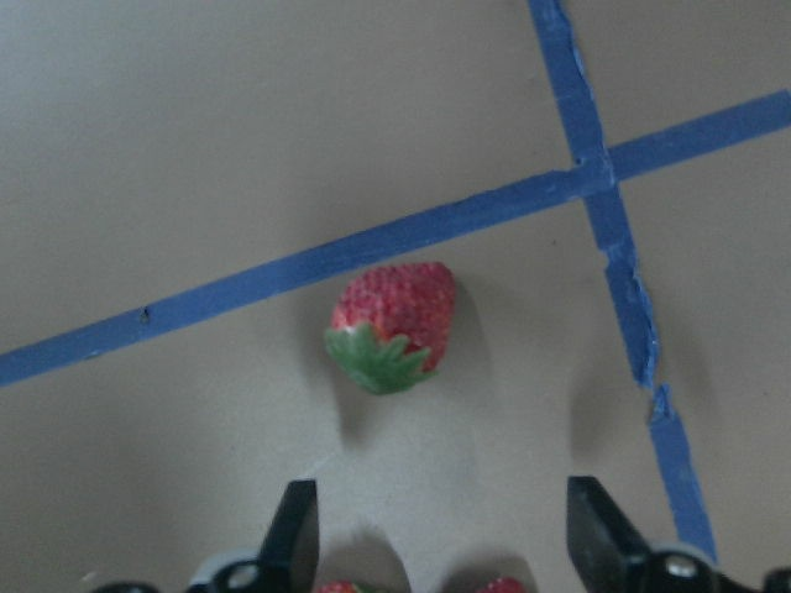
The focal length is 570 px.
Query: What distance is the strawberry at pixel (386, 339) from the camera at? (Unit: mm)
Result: 138 mm.
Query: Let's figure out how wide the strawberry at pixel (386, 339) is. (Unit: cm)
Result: 3.1 cm.
